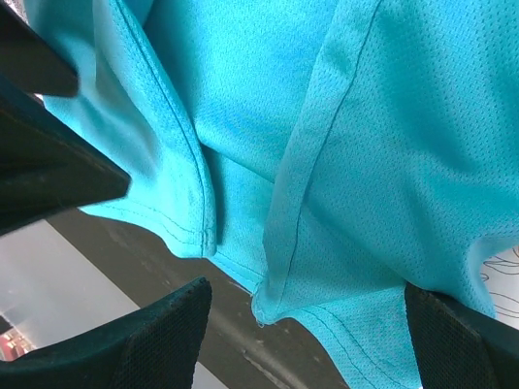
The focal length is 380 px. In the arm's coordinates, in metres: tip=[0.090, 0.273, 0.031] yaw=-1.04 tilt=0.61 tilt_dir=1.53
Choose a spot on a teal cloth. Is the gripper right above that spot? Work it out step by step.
Teal cloth: pixel (343, 150)
Spot straight below the gripper: (313, 279)
Error right in the picture ≈ 0.008 m
Error up in the picture ≈ 0.053 m
Picture right, in the arm's axes = (cos(yaw), sin(yaw)) = (cos(-1.04), sin(-1.04)) = (0.506, -0.862)
Picture up, in the arm's axes = (-sin(yaw), cos(yaw)) = (0.862, 0.506)
Move = error right × picture right + error up × picture up = 0.008 × (0.506, -0.862) + 0.053 × (0.862, 0.506) = (0.050, 0.020) m
Target = tip + move = (0.090, 0.273) + (0.050, 0.020) = (0.140, 0.293) m
Length of the move = √(0.050² + 0.020²) = 0.054 m
Lined up (within 0.02 m)? 0.054 ≥ 0.02, so no
